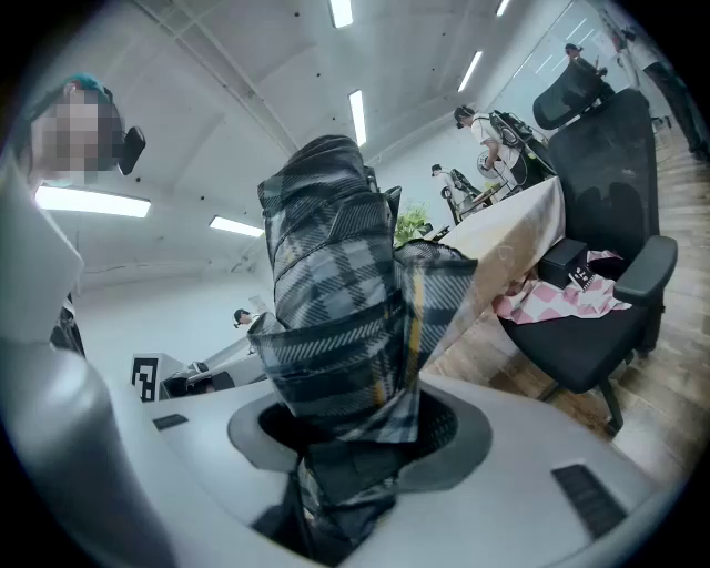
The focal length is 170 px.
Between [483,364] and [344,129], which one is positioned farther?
[344,129]

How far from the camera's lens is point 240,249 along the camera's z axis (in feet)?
10.060

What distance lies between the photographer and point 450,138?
241.6 centimetres

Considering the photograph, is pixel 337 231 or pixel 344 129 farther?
pixel 344 129

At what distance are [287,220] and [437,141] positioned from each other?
391.8 cm

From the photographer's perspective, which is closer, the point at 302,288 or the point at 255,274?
the point at 302,288

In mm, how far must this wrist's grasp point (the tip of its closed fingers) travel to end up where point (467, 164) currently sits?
3915

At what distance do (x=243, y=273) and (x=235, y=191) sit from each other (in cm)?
200.0

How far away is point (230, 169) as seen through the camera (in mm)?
1824

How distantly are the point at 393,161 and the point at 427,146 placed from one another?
0.739 metres

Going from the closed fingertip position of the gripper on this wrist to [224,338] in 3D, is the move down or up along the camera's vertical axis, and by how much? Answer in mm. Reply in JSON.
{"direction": "down", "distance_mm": 905}

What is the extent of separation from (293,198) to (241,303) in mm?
3839

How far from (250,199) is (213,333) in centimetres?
235.8

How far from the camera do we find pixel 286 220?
0.070m

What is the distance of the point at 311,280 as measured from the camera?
6.4cm

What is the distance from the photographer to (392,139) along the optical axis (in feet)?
8.278

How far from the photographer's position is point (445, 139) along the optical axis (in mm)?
2443

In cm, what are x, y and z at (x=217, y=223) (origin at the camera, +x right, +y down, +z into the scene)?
(-205.0, -85.9, 196.4)

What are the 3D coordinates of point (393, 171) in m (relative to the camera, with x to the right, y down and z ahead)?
(0.650, -2.086, 2.800)

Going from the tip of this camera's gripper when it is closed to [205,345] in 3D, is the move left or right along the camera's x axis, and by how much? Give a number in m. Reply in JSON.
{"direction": "left", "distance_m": 2.369}

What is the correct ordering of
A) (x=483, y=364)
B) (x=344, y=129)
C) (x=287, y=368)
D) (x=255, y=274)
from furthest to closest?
(x=255, y=274) → (x=344, y=129) → (x=483, y=364) → (x=287, y=368)

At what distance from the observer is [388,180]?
9.399 feet

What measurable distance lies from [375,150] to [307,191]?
11.525ft

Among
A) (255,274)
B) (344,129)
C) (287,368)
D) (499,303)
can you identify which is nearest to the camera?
(287,368)

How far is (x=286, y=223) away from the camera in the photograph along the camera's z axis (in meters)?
0.070

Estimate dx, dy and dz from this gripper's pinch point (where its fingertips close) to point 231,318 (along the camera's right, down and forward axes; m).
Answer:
(-2.351, 0.626, 2.548)

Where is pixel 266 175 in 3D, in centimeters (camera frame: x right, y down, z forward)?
(-154.1, -179.1, 234.8)
